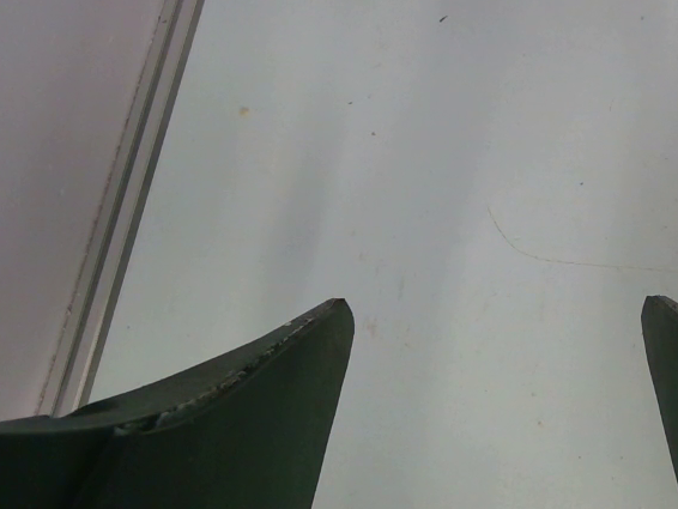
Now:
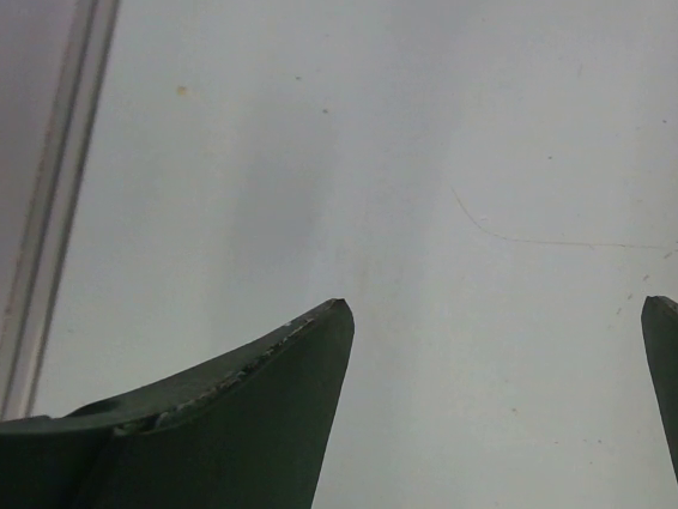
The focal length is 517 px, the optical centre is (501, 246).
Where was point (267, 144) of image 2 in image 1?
[318, 162]
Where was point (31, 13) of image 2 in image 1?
[116, 41]
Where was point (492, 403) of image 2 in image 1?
[519, 415]
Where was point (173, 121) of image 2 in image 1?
[233, 139]
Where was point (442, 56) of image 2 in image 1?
[483, 87]
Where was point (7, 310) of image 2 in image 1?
[70, 308]
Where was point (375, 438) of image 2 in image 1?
[404, 445]
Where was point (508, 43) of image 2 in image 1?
[544, 77]
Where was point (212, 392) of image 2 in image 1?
on the gripper
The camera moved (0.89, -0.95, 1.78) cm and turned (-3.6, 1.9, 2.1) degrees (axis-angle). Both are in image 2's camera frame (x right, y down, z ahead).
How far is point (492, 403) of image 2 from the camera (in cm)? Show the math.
In image 1: (519, 415)
Lens distortion: small
Corrected for the turn = (519, 415) rotated by (3.6, -1.9, -2.1) degrees = (507, 379)
Parallax in y = 379 − 403 = -24 px
Pixels from centre = 379 − 246 = 133 px
Depth = (focal length × move down − pixels from centre × move ahead) ÷ parallax = (517 × (-0.95) − 133 × 1.78) ÷ (-24) = (-491.15 − 236.74) ÷ (-24) = -727.89 ÷ (-24) = 30.3 cm
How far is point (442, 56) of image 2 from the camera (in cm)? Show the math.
In image 1: (483, 87)
Lens distortion: small
Corrected for the turn = (483, 87) rotated by (3.6, -1.9, -2.1) degrees = (459, 51)
Parallax in x = 459 − 442 = 17 px
Pixels from centre = 459 − 501 = -42 px
Depth = (focal length × move right − pixels from centre × move ahead) ÷ parallax = (517 × 0.89 − (-42) × 1.78) ÷ 17 = (460.13 − (-74.76)) ÷ 17 = 534.89 ÷ 17 = 31.5 cm
